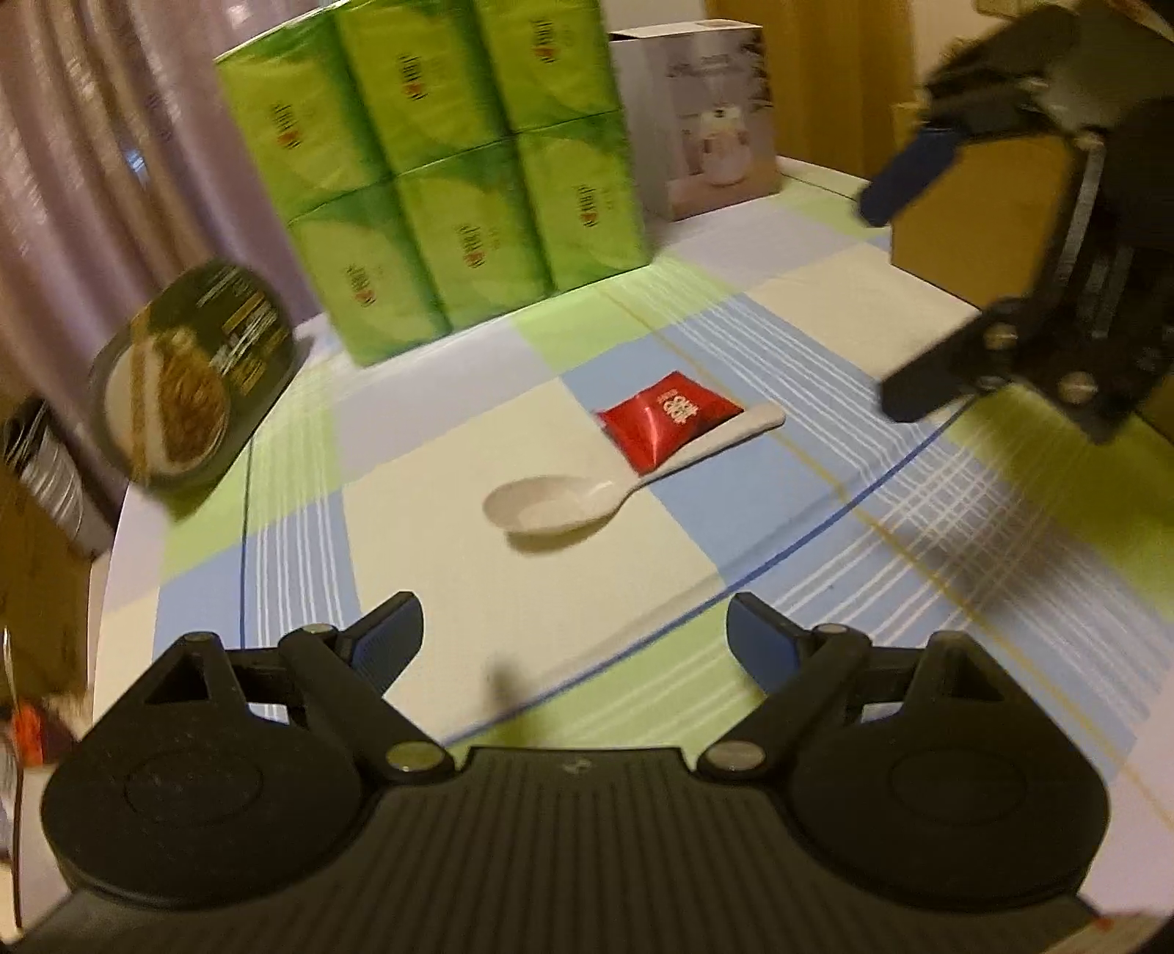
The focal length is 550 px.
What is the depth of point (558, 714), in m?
0.185
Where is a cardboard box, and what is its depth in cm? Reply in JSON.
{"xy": [976, 197], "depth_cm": 24.7}
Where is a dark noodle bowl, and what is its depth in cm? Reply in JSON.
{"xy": [191, 374], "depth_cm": 31.4}
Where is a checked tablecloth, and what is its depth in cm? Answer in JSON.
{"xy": [439, 456], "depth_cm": 29.8}
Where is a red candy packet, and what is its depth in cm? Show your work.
Location: (668, 425)
Endpoints: (650, 385), (689, 442)
Apparent size = sqrt((689 - 650)^2 + (442 - 385)^2) = 69 px
Real size: about 3.4 cm
Depth = focal length * real size / apparent size = 550 * 3.4 / 69 = 27.1 cm
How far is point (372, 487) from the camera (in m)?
0.291
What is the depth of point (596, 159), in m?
0.341
